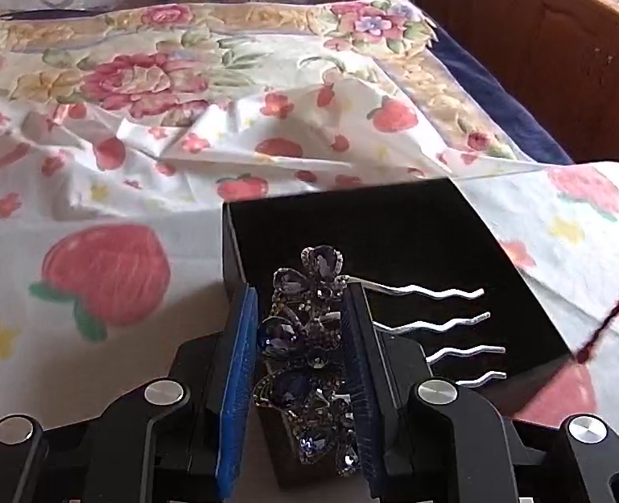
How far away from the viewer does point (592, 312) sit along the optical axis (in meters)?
0.28

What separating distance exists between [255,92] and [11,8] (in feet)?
4.55

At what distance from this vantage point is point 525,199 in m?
0.36

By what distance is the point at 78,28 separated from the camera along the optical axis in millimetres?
1074

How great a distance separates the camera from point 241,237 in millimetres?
244

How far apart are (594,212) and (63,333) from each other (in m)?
0.39

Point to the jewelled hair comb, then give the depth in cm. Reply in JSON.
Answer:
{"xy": [311, 356], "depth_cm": 12.5}

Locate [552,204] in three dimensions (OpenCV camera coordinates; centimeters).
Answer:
(19.3, -3.2, 36.0)

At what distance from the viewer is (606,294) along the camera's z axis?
0.30 m

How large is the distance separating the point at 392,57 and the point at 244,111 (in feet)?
1.62

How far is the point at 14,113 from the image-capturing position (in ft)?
2.65

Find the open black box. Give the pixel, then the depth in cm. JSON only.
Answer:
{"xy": [374, 227], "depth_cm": 26.4}

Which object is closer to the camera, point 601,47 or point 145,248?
point 145,248

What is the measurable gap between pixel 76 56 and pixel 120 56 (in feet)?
0.36

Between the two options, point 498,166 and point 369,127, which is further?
point 369,127

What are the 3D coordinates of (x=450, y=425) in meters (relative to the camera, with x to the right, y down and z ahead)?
(0.023, 0.029, 0.075)

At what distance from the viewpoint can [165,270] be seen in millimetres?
274

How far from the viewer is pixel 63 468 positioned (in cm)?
6.9

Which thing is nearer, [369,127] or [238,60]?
[369,127]
